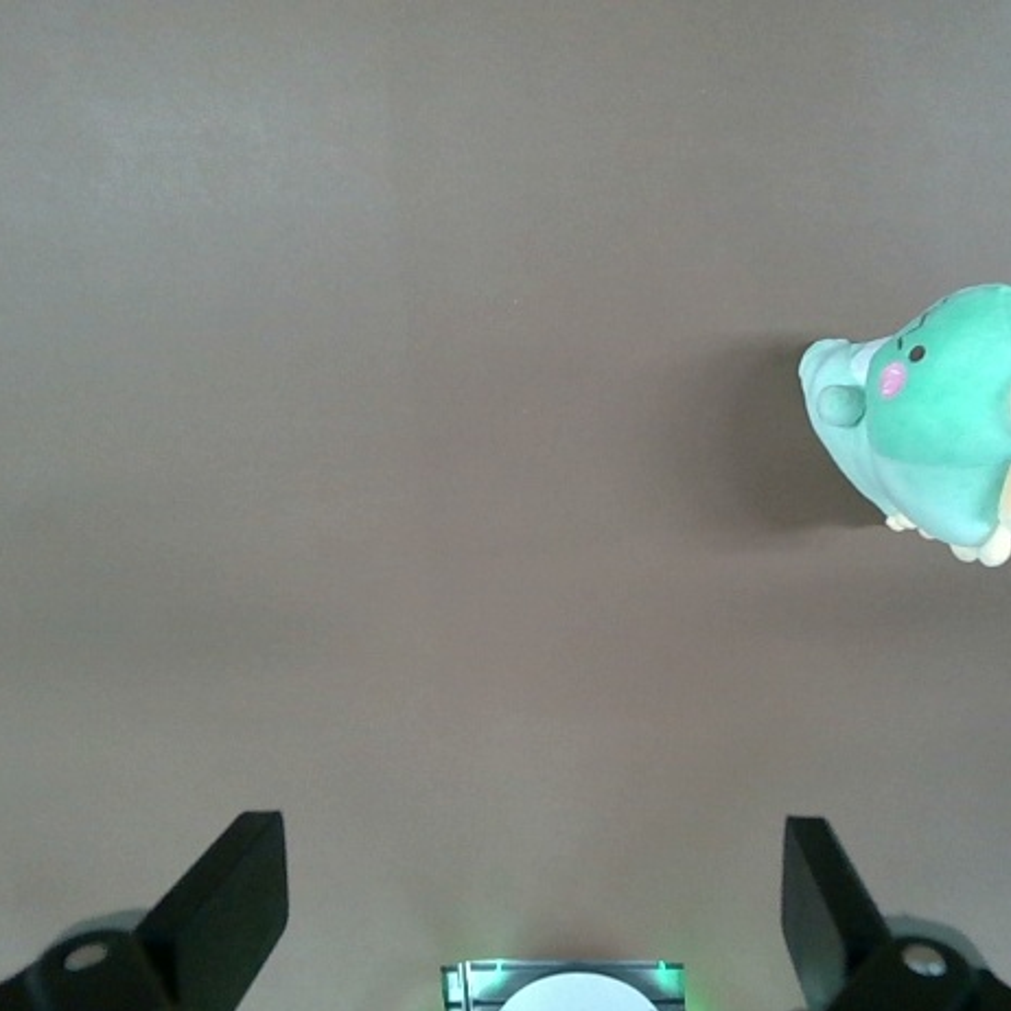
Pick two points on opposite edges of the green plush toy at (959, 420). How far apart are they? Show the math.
Actual span ≈ 12.2 cm
Edge pixels: (922, 316), (1008, 555)
Span in the image = √((1008 − 922)² + (555 − 316)²) = 254 px
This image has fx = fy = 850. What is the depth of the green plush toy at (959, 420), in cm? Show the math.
Distance = focal length × actual span ÷ span in the image = 850 × 12.2 ÷ 254 = 40.8 cm
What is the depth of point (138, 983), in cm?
10.3
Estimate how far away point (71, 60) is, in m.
0.491
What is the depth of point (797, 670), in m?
0.605
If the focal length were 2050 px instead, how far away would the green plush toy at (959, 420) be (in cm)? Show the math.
Distance = focal length × actual span ÷ span in the image = 2050 × 12.2 ÷ 254 = 98.5 cm
